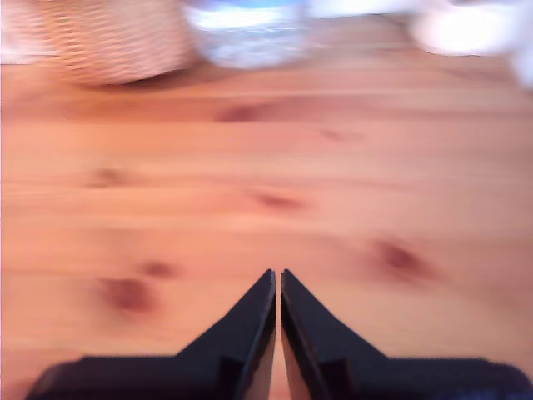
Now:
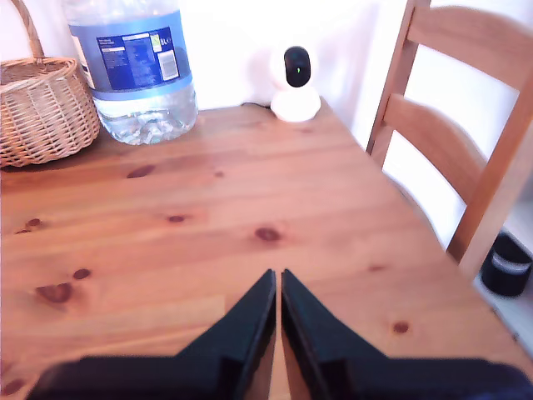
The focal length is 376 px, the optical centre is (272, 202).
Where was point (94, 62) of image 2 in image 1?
out of view
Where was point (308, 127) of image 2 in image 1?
[462, 69]
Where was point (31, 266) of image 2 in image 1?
[99, 241]
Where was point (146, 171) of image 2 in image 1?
[240, 114]
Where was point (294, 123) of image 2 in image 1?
[441, 59]
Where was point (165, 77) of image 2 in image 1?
out of view
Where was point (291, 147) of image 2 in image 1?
[435, 101]
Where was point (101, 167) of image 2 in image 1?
[186, 99]
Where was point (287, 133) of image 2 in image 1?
[431, 76]
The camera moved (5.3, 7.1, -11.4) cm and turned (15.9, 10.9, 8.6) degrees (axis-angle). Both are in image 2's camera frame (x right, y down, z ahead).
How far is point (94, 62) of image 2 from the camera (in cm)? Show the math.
Same point in image 1: out of view, so can't triangulate
Depth by eye ~ 49.8 cm
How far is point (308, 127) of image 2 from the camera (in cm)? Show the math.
Same point in image 1: (462, 69)
Lens distortion: small
With the camera's turn undone = (462, 69) rotated by (-15.9, -10.9, -8.6) degrees = (359, 165)
Disparity in x = 359 - 308 = 51 px
Pixels from centre = 359 - 272 = 87 px
Depth = (focal length * move right - pixels from centre * move ahead) / disparity = (376 * 5.3 - 87 * (-11.4)) / 51 = (1992.8 - (-991.8)) / 51 = 2984.6 / 51 = 58.5 cm
